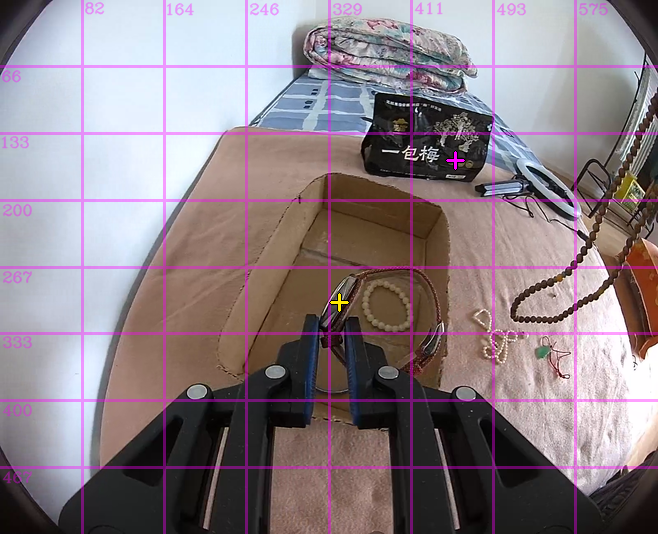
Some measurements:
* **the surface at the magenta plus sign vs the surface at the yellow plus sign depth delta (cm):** 28
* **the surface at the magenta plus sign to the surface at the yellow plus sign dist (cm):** 42
